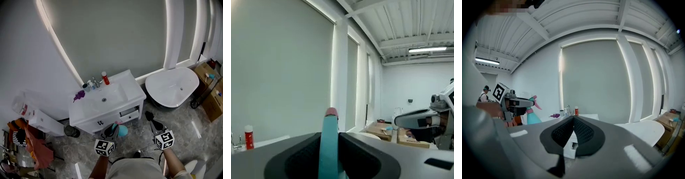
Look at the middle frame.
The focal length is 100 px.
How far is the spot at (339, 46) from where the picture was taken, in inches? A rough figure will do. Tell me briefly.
Looking through the camera, the spot at (339, 46) is about 62 in away.
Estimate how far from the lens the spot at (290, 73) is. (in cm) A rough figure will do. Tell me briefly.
The spot at (290, 73) sits 101 cm from the camera.
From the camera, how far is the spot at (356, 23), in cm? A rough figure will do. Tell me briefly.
From the lens, the spot at (356, 23) is about 201 cm away.
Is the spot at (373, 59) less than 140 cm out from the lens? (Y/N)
N
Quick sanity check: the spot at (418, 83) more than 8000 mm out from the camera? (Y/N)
N
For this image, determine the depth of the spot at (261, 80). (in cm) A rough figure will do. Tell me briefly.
The depth of the spot at (261, 80) is 75 cm.
